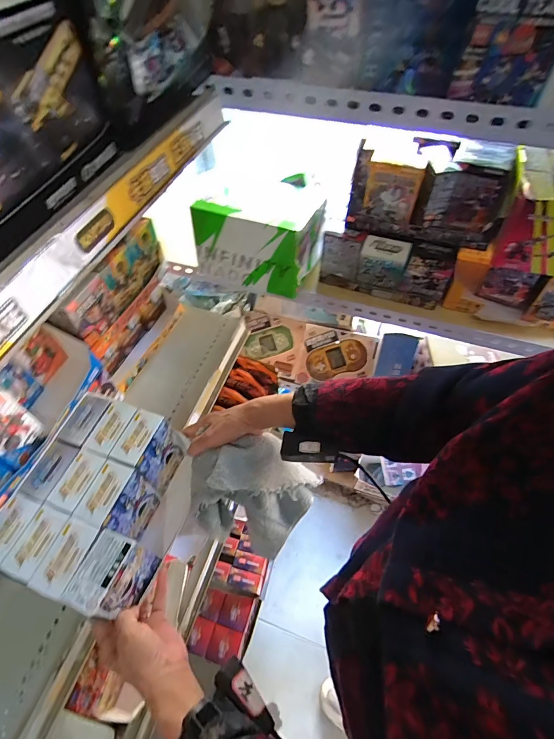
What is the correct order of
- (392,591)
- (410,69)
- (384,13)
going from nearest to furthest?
1. (392,591)
2. (384,13)
3. (410,69)

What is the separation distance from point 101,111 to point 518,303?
669mm

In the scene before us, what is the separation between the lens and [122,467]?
445 mm

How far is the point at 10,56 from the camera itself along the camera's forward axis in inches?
9.73

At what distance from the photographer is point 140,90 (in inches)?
13.16

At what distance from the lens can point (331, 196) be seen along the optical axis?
72.8cm

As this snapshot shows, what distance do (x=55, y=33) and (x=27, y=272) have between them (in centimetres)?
17.7

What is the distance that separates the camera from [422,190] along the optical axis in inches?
22.09

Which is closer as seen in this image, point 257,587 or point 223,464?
point 223,464

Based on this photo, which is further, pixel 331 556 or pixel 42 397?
pixel 331 556

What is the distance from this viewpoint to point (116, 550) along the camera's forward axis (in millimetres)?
391

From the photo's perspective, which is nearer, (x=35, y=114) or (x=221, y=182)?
(x=35, y=114)

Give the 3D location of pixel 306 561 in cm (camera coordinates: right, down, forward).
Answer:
(9.5, 61.3, 120.7)

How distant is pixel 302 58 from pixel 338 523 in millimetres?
1237

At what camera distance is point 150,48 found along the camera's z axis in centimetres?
32.9

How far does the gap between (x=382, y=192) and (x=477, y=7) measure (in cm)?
25.2

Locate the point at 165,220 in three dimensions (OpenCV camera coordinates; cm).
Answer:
(-30.3, -40.5, 102.4)

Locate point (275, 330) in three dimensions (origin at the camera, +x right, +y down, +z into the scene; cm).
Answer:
(-0.4, -9.8, 95.2)

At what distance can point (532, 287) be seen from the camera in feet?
2.01

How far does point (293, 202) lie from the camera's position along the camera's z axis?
761 mm

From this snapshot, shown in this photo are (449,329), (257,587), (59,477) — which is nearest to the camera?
(59,477)

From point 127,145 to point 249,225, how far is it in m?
0.24

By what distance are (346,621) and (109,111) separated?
487 mm
